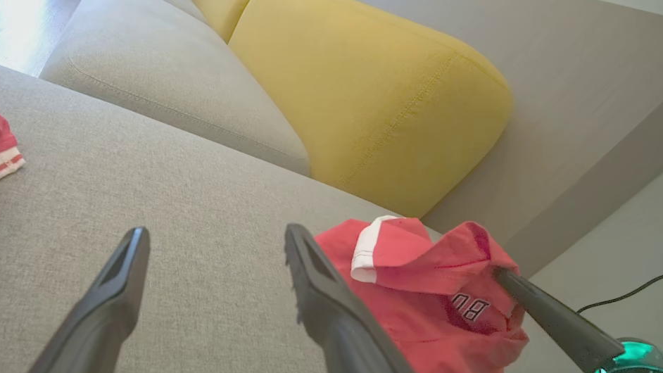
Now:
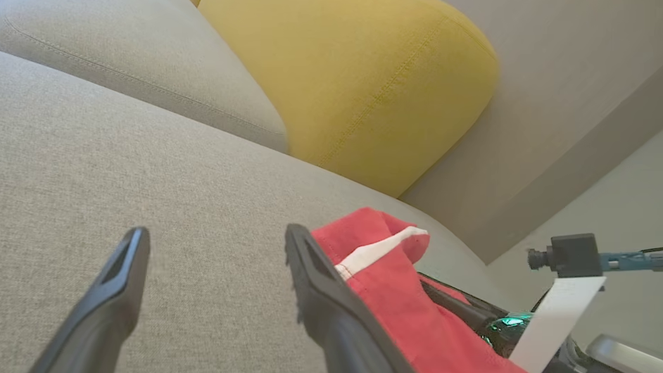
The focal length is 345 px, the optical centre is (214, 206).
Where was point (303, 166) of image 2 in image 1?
[320, 186]
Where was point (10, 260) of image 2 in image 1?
[97, 239]
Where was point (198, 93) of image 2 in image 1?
[228, 123]
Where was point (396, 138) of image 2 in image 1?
[413, 163]
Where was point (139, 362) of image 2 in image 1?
[184, 314]
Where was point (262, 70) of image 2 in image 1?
[286, 101]
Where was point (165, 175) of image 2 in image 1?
[202, 188]
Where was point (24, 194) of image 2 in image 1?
[102, 196]
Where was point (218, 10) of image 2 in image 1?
[247, 47]
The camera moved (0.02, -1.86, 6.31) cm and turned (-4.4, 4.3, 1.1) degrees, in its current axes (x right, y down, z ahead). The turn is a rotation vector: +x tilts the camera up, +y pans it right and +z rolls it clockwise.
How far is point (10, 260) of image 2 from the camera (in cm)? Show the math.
Same point in image 1: (97, 239)
Lens distortion: small
With the camera's turn undone = (97, 239) rotated by (4.4, -4.3, -1.1) degrees = (68, 216)
Disparity in x = 68 - 10 = 58 px
Pixels from centre = 68 - 214 = -146 px
Depth = (focal length * move right - pixels from centre * move ahead) / disparity = (345 * 0.02 - (-146) * 6.31) / 58 = (6.9 - (-921.26)) / 58 = 928.16 / 58 = 16.0 cm
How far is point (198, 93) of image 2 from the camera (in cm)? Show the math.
Same point in image 1: (228, 123)
Lens distortion: small
With the camera's turn undone = (228, 123) rotated by (4.4, -4.3, -1.1) degrees = (200, 94)
Disparity in x = 200 - 198 = 2 px, too small to triangulate
Estimated depth: about 58.5 cm
